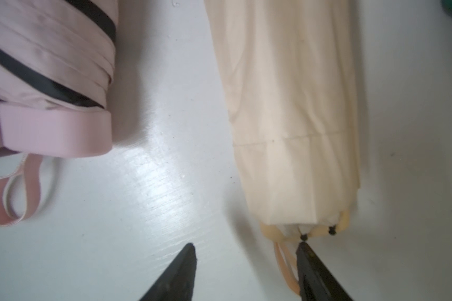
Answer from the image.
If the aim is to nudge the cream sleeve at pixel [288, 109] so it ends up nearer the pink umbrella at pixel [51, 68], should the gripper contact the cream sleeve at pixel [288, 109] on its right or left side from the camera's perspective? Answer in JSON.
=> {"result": "right"}
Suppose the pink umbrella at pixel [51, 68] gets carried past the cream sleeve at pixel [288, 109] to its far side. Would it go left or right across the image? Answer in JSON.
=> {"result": "right"}
